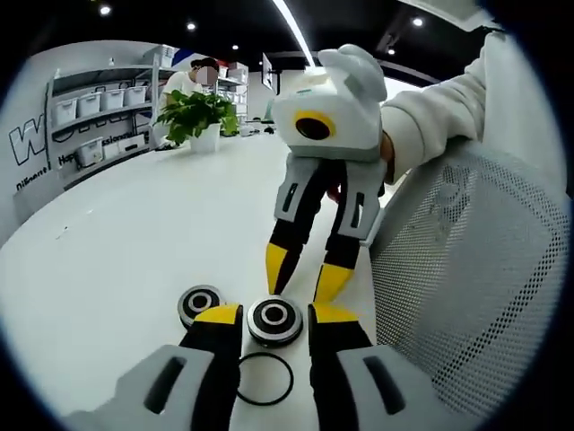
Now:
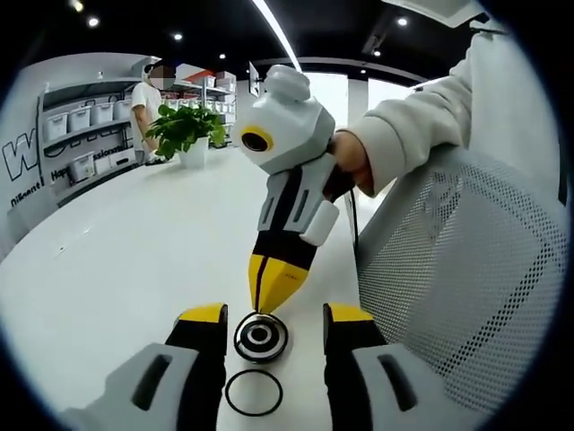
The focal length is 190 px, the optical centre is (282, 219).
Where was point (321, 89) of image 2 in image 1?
hidden
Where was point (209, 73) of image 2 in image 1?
[221, 63]
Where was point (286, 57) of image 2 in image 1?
[300, 51]
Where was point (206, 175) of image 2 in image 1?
[217, 160]
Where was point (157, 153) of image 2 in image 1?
[168, 138]
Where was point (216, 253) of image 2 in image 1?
[227, 233]
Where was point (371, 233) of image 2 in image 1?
[385, 220]
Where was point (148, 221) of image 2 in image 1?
[157, 201]
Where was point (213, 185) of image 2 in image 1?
[224, 169]
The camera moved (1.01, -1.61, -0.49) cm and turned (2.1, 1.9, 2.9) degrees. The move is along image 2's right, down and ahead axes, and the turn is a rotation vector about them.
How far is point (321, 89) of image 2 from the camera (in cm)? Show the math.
Same point in image 1: hidden, so can't triangulate
Estimated depth ≈ 434.6 cm
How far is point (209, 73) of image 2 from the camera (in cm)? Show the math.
Same point in image 1: (221, 63)
Lens distortion: too large to triangulate
Estimated depth ≈ 301.4 cm
